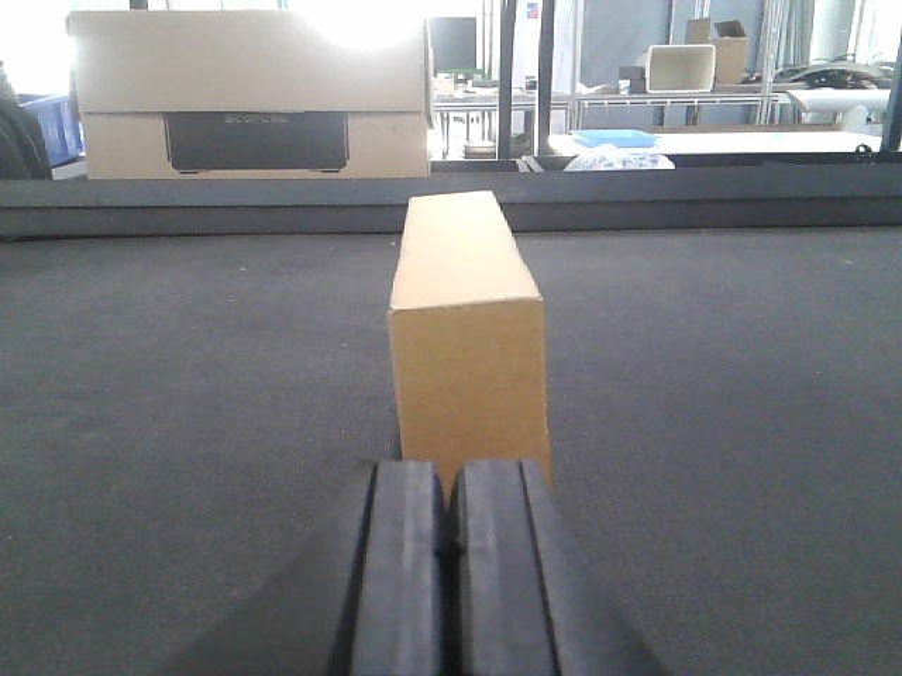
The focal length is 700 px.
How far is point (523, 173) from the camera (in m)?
0.968
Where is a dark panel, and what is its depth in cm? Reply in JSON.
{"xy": [257, 142], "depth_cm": 98.5}
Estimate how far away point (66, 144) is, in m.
1.929
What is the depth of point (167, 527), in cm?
37.6
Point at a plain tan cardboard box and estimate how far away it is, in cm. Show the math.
Pixel: (465, 331)
Opposite edges: (390, 350), (545, 338)
Span in the image = sqrt((545 - 390)^2 + (350 - 338)^2) = 155 px
Actual span: about 5.4 cm
Depth = focal length * actual span / span in the image = 700 * 5.4 / 155 = 24.4 cm
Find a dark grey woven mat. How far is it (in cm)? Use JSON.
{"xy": [171, 424], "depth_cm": 48.3}
